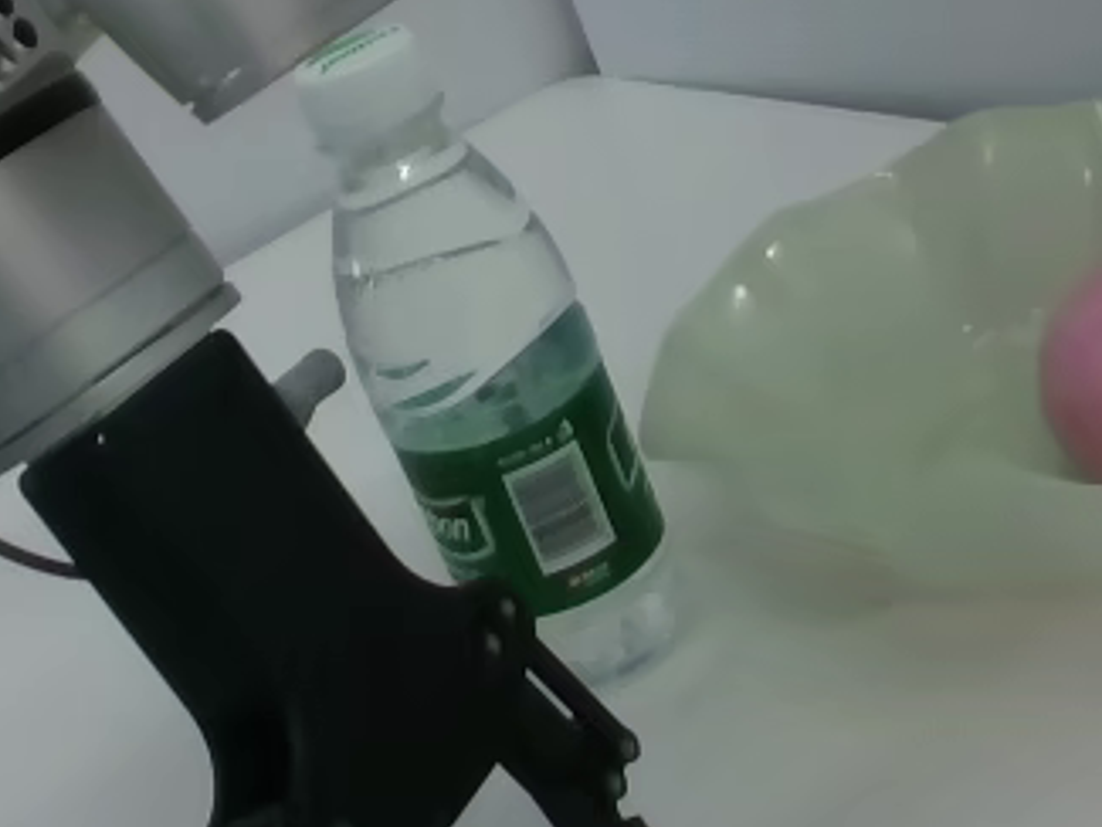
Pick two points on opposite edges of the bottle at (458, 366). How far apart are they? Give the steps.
Real span: about 5.8 cm
Endpoints: (372, 401), (586, 316)
Apparent span = sqrt((586 - 372)^2 + (401 - 316)^2) = 230 px
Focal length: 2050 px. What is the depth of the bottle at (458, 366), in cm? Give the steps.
Distance = focal length * real span / apparent span = 2050 * 5.8 / 230 = 51.7 cm
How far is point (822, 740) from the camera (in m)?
0.492
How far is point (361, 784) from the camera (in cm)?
35.3
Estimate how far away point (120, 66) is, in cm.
90.9
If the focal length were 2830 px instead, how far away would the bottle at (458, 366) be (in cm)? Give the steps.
Distance = focal length * real span / apparent span = 2830 * 5.8 / 230 = 71.4 cm
